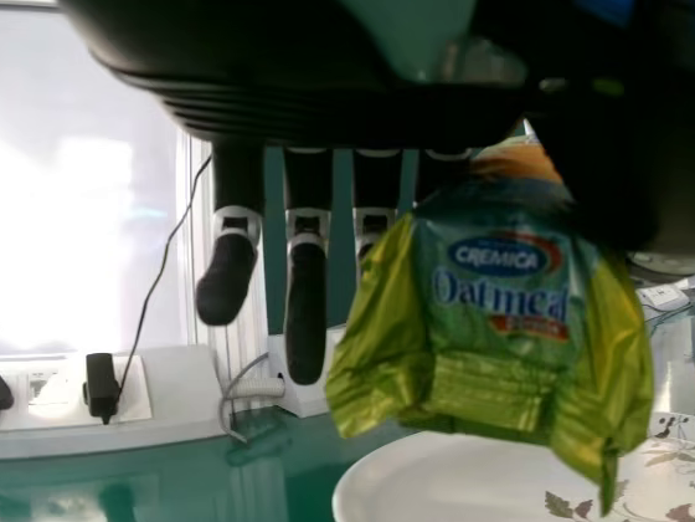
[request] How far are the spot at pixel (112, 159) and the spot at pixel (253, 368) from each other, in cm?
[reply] Around 31.0 cm, point to point.
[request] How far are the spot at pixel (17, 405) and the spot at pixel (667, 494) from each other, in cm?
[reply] Around 55.6 cm, point to point.
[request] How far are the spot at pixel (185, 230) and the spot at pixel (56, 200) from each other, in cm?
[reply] Around 16.3 cm, point to point.
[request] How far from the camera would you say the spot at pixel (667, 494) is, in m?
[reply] 0.224 m, roughly.
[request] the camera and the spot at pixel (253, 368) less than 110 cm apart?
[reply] Yes
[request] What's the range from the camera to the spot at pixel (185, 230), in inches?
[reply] The spot at pixel (185, 230) sits about 22.5 in away.
